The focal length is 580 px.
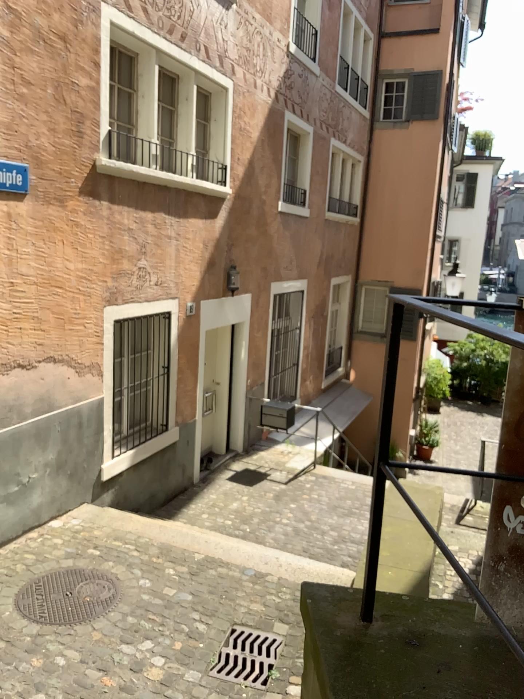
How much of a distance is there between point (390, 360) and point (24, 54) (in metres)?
4.05

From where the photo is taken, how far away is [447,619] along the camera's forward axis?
165 centimetres

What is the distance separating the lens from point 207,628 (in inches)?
152

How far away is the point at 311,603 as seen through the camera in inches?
65.8

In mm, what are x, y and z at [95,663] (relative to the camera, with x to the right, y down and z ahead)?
(-986, 1858, 3432)

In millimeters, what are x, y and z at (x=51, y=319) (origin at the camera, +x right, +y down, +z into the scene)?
(-1774, -235, 4898)

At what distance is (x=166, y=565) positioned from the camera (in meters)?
4.64

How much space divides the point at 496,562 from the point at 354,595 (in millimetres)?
411

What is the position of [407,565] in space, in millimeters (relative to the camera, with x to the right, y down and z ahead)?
(997, 1511, 4051)

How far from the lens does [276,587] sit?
4398 mm

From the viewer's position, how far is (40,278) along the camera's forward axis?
4.74 meters

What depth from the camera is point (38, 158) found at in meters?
4.53

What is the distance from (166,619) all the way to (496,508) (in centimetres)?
304

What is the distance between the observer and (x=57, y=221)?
15.8ft

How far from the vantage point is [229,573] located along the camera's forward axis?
4.55m
